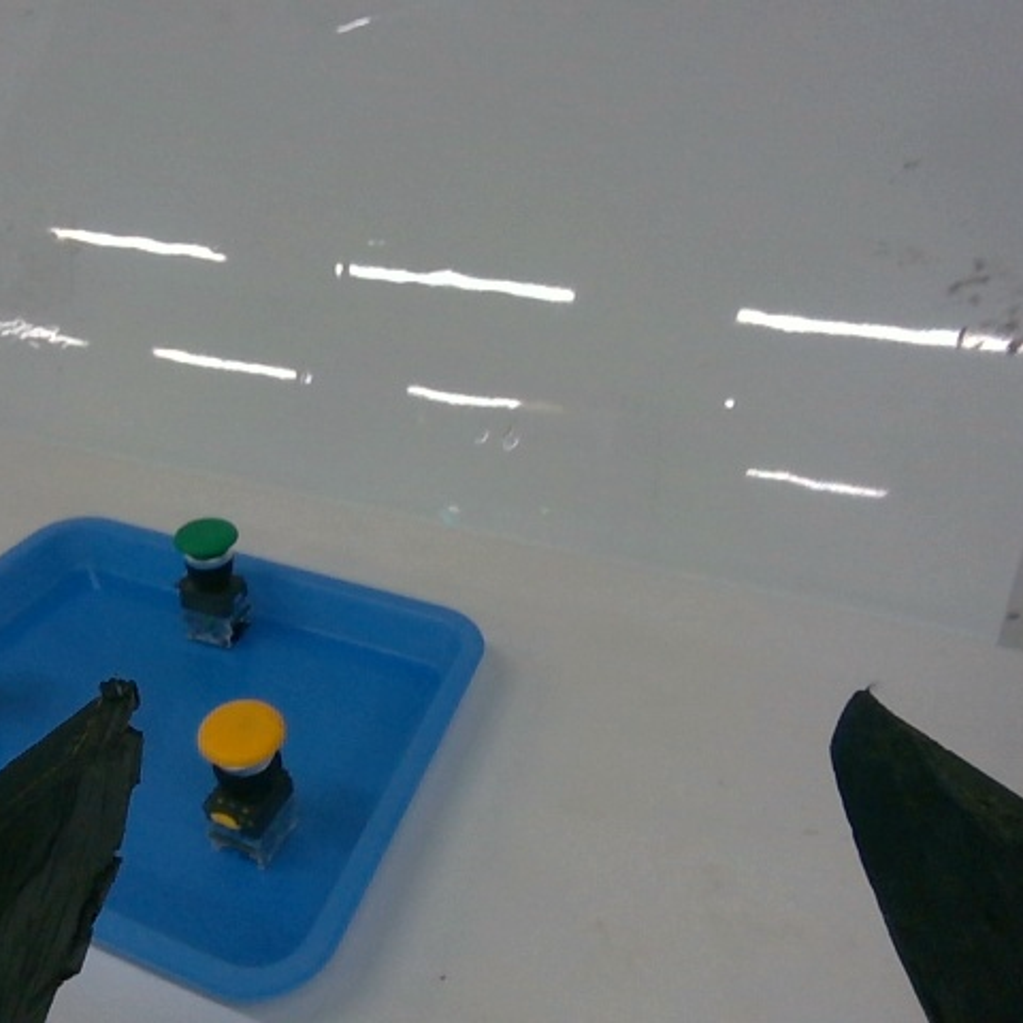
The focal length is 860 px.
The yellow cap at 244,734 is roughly 37 millimeters across.
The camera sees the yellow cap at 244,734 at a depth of 371 millimeters.
